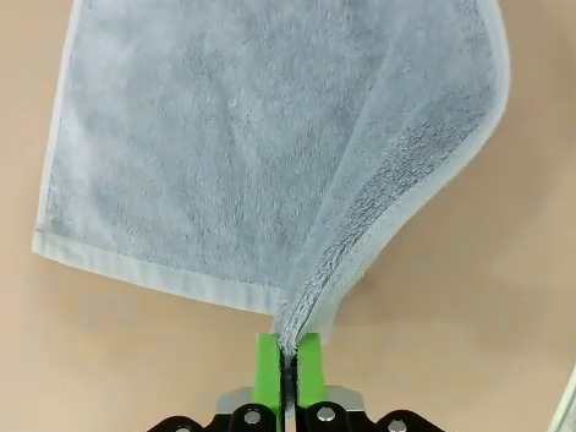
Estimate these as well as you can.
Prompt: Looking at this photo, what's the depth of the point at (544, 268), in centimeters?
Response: Around 24cm

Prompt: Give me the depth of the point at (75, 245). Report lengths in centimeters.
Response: Around 28cm

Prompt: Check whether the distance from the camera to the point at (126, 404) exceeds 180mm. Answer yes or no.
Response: Yes

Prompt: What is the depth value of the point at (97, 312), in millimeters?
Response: Around 284mm

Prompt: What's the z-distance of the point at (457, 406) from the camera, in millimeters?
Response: Around 260mm

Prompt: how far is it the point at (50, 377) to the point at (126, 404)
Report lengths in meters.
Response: Around 0.07m

